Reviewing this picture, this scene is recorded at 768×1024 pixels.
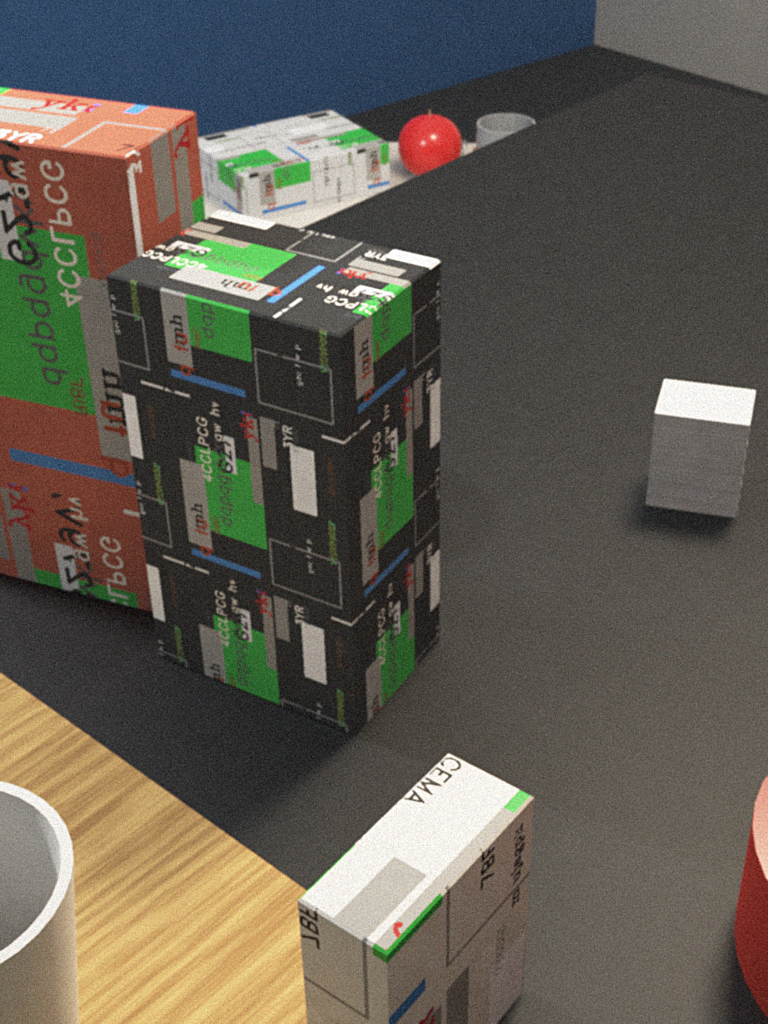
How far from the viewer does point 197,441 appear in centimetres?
50.6

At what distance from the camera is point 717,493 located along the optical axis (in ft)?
2.145

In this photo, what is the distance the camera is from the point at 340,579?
0.503 meters

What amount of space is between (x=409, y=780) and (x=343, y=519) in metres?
0.105

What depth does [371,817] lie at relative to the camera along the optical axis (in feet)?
1.669

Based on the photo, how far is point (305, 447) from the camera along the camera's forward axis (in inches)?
18.88

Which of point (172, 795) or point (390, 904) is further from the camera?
point (172, 795)

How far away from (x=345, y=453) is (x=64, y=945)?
0.180 meters

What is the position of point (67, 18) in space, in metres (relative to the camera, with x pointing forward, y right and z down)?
(3.085, -0.682, -1.064)

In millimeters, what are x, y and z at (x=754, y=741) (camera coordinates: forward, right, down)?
(537, 139, 86)

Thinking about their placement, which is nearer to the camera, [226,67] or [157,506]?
[157,506]

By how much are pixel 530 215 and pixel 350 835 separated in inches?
22.07

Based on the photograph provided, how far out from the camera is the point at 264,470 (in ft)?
1.626

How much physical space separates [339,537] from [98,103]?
19.1 cm

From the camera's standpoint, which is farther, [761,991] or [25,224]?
[25,224]

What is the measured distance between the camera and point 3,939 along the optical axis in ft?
1.375

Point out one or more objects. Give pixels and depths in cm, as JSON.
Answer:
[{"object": "block", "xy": [699, 447], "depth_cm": 64.4}]

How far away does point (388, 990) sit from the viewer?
14.27 inches
